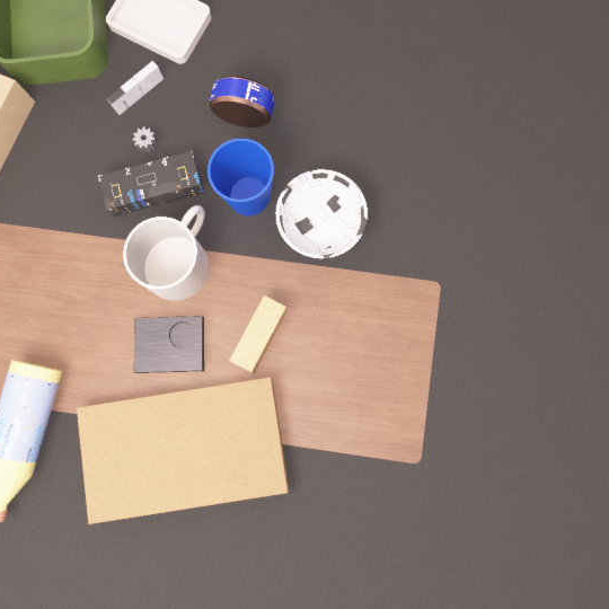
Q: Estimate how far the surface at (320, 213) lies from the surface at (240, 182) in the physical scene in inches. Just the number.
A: 5
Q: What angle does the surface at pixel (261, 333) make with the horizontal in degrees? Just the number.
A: 0
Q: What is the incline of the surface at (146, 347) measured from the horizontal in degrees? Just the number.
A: 0
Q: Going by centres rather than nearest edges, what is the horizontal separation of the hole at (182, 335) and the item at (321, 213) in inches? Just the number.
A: 9
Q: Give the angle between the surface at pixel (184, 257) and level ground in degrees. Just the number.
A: 0
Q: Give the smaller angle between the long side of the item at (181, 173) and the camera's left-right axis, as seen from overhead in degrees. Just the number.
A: 15
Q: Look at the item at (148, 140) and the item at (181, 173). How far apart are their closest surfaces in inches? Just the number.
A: 1
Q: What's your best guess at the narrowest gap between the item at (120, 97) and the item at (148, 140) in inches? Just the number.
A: 2
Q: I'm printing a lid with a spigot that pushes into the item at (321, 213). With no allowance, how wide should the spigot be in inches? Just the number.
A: 4
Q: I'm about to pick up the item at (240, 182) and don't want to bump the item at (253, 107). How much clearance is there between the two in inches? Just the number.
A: 2
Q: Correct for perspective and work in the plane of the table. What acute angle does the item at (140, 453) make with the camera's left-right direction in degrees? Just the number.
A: 9
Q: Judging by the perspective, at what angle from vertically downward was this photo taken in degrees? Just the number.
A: 9
